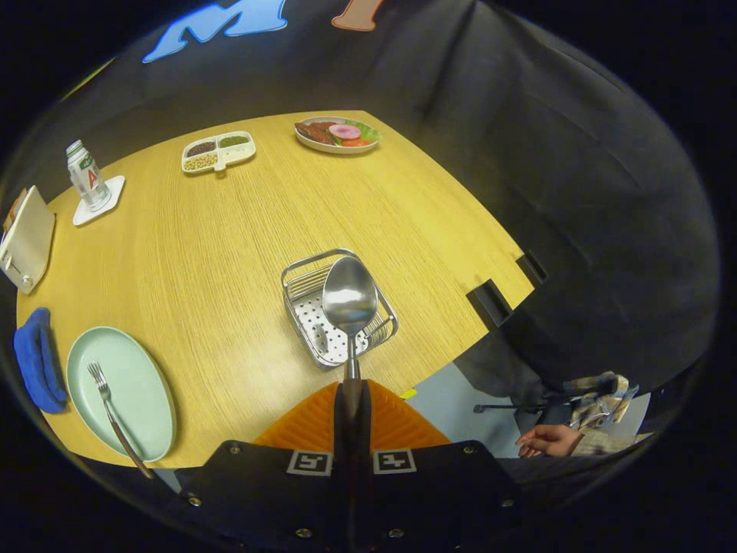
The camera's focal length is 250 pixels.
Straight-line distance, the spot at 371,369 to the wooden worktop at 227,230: 29.5 centimetres.
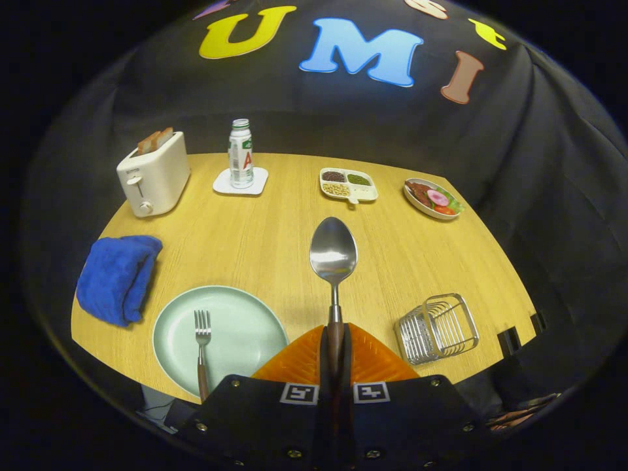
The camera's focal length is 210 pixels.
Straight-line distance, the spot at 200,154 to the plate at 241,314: 63.9 centimetres.
